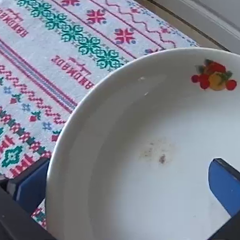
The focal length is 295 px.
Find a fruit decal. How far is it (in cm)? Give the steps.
Position in the image: (215, 78)
Edges: (210, 88), (222, 64)
Size in the image = sqrt((222 - 210)**2 + (88 - 64)**2) = 27 px
Physical size ~ 1.7 cm
Distance = focal length * physical size / size in the image = 295 * 1.7 / 27 = 18.6 cm
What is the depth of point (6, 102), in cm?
17.9
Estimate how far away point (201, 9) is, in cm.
79.4
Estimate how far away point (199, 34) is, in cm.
86.2
